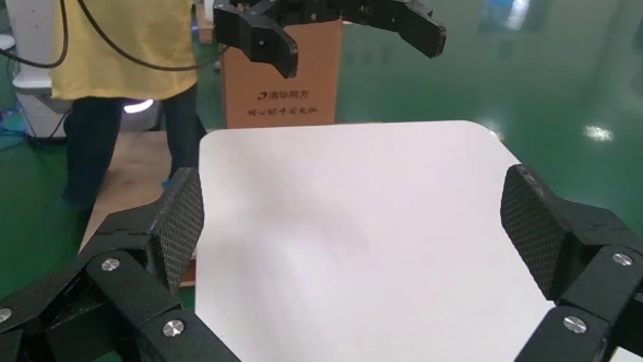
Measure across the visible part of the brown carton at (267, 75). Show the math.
Physical size ≈ 39.8 cm
Opposite edges: (221, 77), (338, 72)
Size in pixels = √((338 - 221)² + (77 - 72)²) = 117 px
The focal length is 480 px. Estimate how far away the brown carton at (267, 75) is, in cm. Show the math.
Distance from the camera = focal length × physical size / size in pixels = 480 × 39.8 / 117 = 163.3 cm
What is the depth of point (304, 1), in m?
0.339
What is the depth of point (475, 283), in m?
0.606
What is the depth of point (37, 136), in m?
2.082
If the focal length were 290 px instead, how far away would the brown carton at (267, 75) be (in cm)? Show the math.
Distance from the camera = focal length × physical size / size in pixels = 290 × 39.8 / 117 = 98.6 cm
